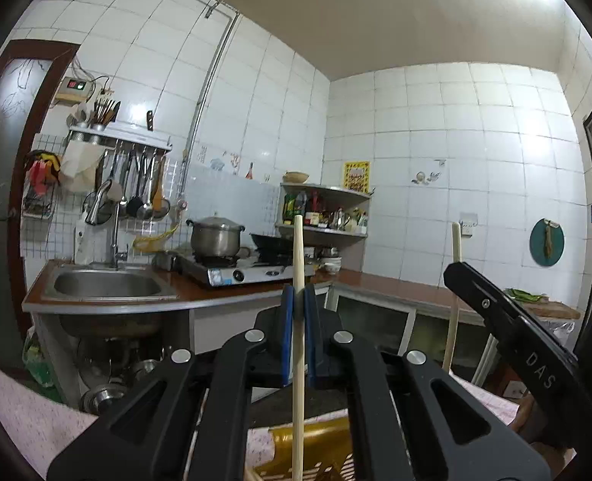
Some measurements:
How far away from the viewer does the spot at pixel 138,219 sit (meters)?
About 1.014 m.
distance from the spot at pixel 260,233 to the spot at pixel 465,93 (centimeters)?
About 210.1 cm.
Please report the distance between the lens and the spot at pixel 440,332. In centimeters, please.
About 104.0 cm.
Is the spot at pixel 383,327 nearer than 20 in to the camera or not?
No.
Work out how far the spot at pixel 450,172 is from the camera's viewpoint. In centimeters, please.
About 144.8 cm.
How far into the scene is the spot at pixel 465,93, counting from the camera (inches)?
About 50.9 in.
